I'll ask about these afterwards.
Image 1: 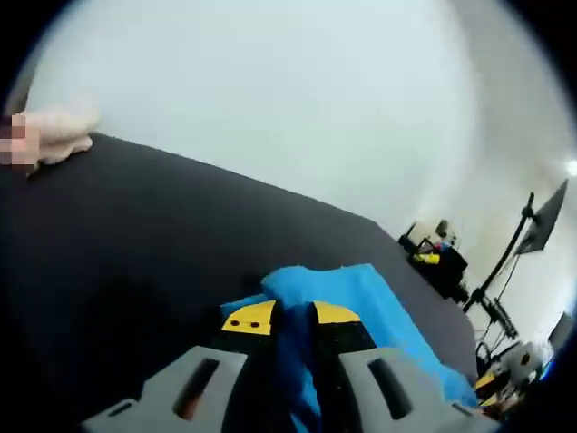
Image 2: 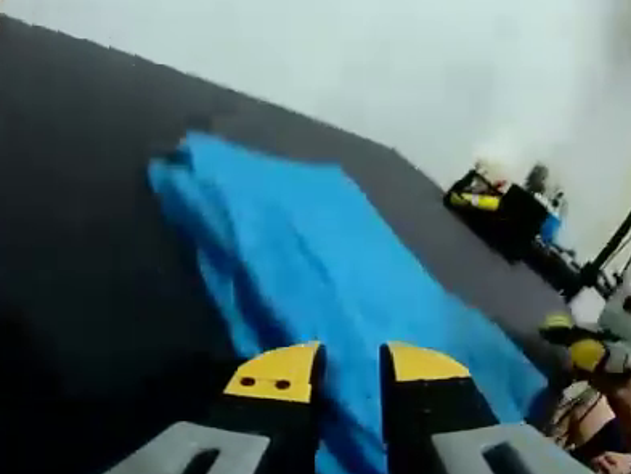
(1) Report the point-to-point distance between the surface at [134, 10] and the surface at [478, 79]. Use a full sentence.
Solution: A string stretched from the surface at [134, 10] to the surface at [478, 79] would measure 1.028 m.
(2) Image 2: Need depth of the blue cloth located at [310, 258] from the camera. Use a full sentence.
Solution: The camera sees the blue cloth located at [310, 258] at a depth of 0.250 m.
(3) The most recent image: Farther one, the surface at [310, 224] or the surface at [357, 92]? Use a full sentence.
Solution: Of the surface at [310, 224] and the surface at [357, 92], the one farther from the camera is the surface at [357, 92].
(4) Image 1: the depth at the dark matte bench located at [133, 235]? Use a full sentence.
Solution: The picture puts the dark matte bench located at [133, 235] at a depth of 0.130 m.
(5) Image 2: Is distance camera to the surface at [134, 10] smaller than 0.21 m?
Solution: No
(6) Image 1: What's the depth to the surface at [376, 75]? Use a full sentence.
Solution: The depth of the surface at [376, 75] is 0.426 m.
